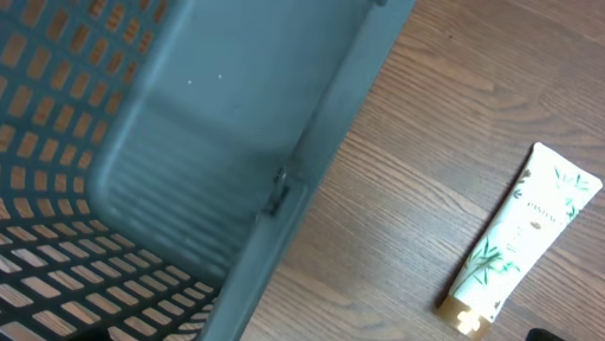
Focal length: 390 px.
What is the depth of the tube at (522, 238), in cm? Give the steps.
Actual size ≈ 21.2 cm
Endpoints: (463, 333), (569, 163)
Size in pixels = √((569 − 463)² + (333 − 163)²) = 200 px
Depth = focal length × actual size ÷ size in pixels = 390 × 21.2 ÷ 200 = 41.3 cm
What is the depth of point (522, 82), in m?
0.41
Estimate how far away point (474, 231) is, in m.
0.42
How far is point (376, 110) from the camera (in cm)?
43.3
